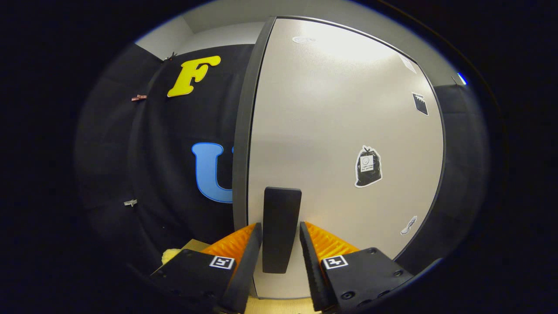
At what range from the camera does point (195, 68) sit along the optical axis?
0.486m

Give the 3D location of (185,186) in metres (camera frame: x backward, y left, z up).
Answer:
(-0.557, 0.457, -0.126)

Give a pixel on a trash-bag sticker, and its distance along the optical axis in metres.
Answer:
[368,166], 0.140 metres

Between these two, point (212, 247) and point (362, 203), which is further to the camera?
point (362, 203)

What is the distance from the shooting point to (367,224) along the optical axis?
14.9 centimetres

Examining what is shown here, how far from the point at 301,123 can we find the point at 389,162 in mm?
121

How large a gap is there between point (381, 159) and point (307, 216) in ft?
0.378

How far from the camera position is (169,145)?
1.723 ft

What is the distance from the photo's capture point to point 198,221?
57.5cm

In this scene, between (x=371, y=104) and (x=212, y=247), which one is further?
(x=371, y=104)

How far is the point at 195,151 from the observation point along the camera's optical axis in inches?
21.49

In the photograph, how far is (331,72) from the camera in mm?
127

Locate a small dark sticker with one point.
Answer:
(420, 104)

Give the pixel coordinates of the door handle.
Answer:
(281, 229)

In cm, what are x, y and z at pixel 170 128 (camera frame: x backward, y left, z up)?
(-51.5, 54.4, 19.1)

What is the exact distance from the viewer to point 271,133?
14.0 cm

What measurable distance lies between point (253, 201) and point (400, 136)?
8.08 inches

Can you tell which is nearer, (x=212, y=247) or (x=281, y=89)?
(x=212, y=247)

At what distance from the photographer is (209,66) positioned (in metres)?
0.495

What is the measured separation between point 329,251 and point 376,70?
0.245 meters
